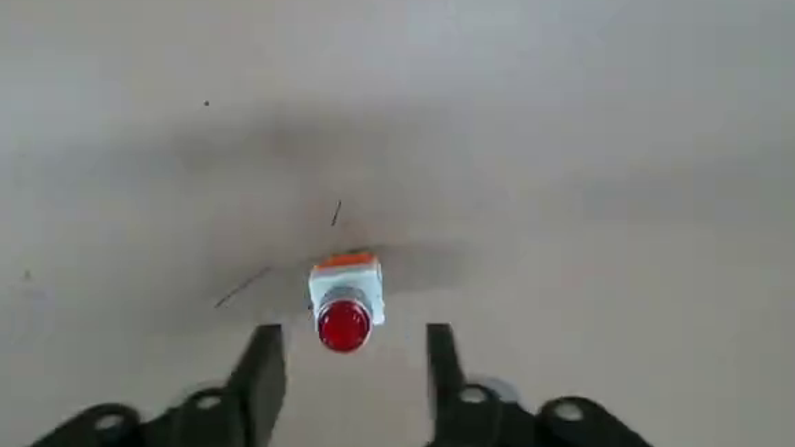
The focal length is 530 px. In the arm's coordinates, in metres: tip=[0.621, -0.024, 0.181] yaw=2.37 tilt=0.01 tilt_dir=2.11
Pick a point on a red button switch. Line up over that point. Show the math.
Red button switch: pixel (345, 304)
Going straight down, the gripper lands at: (370, 212)
Gap right in the picture ≈ -0.010 m
Gap up in the picture ≈ -0.028 m
Picture right, in the arm's axes = (cos(yaw), sin(yaw)) = (cos(2.37), sin(2.37)) = (-0.717, 0.697)
Picture up, in the arm's axes = (-sin(yaw), cos(yaw)) = (-0.697, -0.717)
Move = gap right × picture right + gap up × picture up = -0.010 × (-0.717, 0.697) + (-0.028) × (-0.697, -0.717) = (0.027, 0.013) m
New position = tip + move = (0.621, -0.024) + (0.027, 0.013) = (0.648, -0.011) m
Length of the move = √(0.027² + 0.013²) = 0.030 m
Lined up already (within 0.02 m)? 0.030 ≥ 0.02, so no
